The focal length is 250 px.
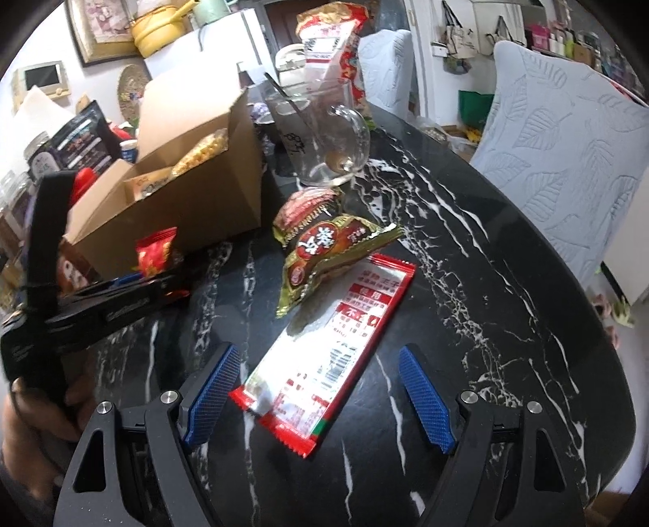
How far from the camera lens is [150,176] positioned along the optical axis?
1.013 ft

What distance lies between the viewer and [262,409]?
12.4 centimetres

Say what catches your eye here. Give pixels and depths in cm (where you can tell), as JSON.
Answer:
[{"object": "crumpled green-gold snack bag", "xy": [325, 251], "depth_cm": 13.9}, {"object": "clear glass mug", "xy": [325, 138]}, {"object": "long flat red-and-white wrapped bar", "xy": [337, 345], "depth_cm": 13.9}]

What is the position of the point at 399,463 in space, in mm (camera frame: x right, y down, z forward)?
(41, 96, 97)

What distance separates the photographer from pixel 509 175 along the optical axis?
40.1 centimetres

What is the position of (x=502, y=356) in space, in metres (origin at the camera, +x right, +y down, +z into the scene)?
(0.110, 0.048, 0.115)

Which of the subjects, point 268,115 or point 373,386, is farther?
point 268,115

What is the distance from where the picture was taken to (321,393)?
0.12 m

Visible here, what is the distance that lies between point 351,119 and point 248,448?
249 millimetres

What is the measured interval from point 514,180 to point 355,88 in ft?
1.27

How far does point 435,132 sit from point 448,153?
1.59 m

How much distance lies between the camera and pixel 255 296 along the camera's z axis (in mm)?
188

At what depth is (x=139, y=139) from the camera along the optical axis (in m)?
0.34

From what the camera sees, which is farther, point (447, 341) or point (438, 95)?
point (438, 95)

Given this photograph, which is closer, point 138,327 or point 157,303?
point 157,303

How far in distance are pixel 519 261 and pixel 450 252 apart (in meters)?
0.06

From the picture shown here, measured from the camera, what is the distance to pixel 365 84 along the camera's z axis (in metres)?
0.56

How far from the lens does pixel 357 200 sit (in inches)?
9.25
